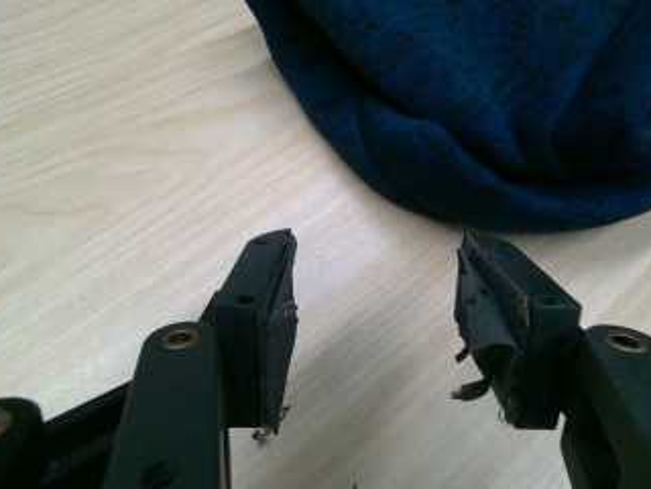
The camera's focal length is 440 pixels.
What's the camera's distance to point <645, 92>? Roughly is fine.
About 0.13 metres.
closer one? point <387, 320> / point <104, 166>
Point <387, 320>.
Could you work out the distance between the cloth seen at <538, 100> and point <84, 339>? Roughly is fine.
About 0.16 metres.
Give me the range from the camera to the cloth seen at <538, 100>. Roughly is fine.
About 0.14 metres.
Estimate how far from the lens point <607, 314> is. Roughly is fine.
About 0.13 metres.
